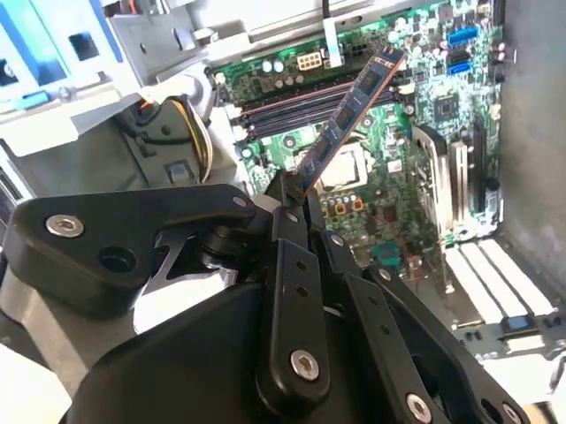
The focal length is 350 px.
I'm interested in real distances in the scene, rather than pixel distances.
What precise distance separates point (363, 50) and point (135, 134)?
228 millimetres

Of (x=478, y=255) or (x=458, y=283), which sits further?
(x=478, y=255)

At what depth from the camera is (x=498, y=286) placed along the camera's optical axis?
330mm

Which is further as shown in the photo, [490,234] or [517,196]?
[490,234]

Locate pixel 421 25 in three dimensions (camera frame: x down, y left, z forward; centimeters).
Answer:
(-15.4, -11.5, 28.7)

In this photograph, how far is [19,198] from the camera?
20.1 cm

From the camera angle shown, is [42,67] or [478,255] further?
[478,255]

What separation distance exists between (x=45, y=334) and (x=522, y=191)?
0.375 m

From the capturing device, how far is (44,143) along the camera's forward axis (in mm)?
191

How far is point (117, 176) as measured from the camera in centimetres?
32.0

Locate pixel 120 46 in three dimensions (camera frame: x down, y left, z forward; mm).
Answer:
(-78, 77, 165)

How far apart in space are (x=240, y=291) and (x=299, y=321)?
17 mm

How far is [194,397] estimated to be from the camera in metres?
0.056

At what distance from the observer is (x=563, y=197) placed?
0.268 m

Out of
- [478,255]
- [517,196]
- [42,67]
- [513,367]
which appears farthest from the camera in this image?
[478,255]

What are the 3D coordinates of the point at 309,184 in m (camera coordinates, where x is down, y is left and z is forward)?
(-0.012, -0.012, 0.149)

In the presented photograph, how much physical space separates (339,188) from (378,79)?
0.222 metres

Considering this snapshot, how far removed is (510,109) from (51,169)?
0.366 m

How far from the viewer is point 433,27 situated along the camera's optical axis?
0.287 m

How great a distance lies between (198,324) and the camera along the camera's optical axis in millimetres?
68

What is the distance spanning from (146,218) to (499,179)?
37.5cm

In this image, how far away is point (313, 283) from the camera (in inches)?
3.42

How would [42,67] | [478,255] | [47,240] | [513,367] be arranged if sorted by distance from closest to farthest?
[47,240] < [42,67] < [513,367] < [478,255]
